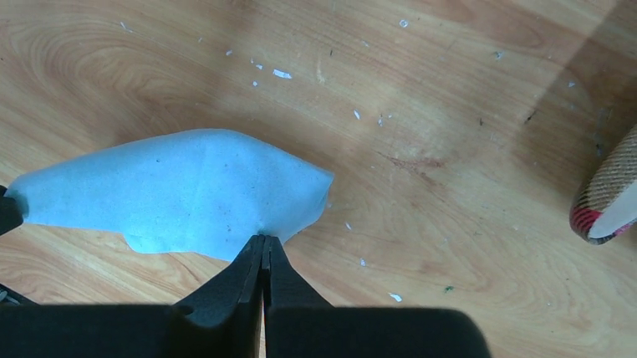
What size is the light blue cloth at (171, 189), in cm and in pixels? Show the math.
Physical size ≈ 12.2 cm
Opposite edges: (21, 176), (325, 204)
Size in the image = √((325 - 21)² + (204 - 176)²) = 305 px
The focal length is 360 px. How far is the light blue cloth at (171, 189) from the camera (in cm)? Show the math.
Distance from the camera = focal length · physical size / size in the image = 360 · 12.2 / 305 = 14.4 cm
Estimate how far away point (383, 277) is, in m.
0.18
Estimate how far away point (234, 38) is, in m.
0.16
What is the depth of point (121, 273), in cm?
22.3
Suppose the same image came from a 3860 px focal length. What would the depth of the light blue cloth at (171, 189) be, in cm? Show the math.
Distance from the camera = focal length · physical size / size in the image = 3860 · 12.2 / 305 = 154.4 cm
